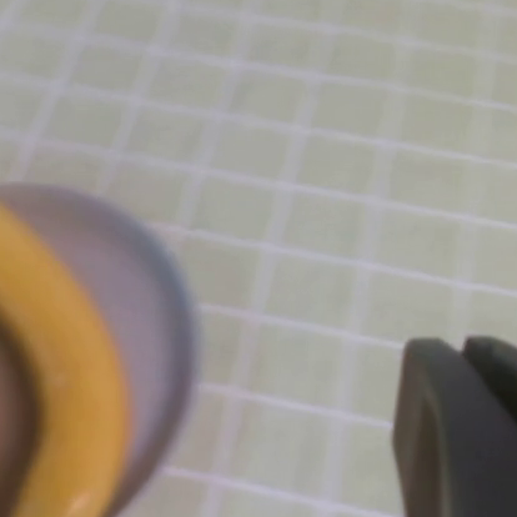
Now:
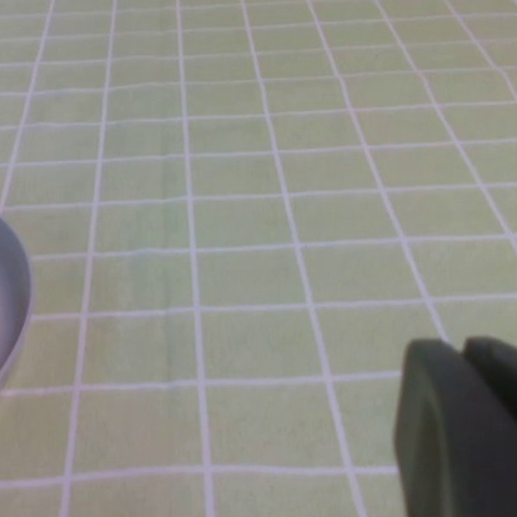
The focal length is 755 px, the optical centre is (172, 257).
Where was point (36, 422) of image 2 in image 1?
[181, 504]
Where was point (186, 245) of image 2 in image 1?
[348, 329]
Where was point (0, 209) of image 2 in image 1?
[180, 234]
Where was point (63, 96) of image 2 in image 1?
[257, 83]
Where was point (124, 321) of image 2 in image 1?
[273, 410]
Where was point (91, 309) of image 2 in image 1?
[246, 385]
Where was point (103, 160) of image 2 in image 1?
[284, 189]
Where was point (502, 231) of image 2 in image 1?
out of view
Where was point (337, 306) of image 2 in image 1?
hidden
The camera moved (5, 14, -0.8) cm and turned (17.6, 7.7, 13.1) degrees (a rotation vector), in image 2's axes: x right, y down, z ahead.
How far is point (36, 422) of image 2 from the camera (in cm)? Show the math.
Match in image 1: (181, 504)
Lens distortion: small
Corrected for the turn = (181, 504) rotated by (-17.6, -7.7, -13.1) degrees = (167, 801)
Shift in y = 801 - 422 = 379 px
Pixels from centre = 801 - 257 = 544 px
Depth = (focal length * move down - pixels from centre * move ahead) / shift = (755 * 14 - 544 * (-0.8)) / 379 = (10570 - (-435.2)) / 379 = 11005.2 / 379 = 29.0 cm
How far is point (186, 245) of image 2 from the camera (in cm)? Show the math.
Match in image 1: (348, 329)
Lens distortion: small
Corrected for the turn = (348, 329) rotated by (-17.6, -7.7, -13.1) degrees = (292, 538)
Shift in y = 538 - 245 = 293 px
Pixels from centre = 538 - 257 = 281 px
Depth = (focal length * move down - pixels from centre * move ahead) / shift = (755 * 14 - 281 * (-0.8)) / 293 = (10570 - (-224.8)) / 293 = 10794.8 / 293 = 36.8 cm
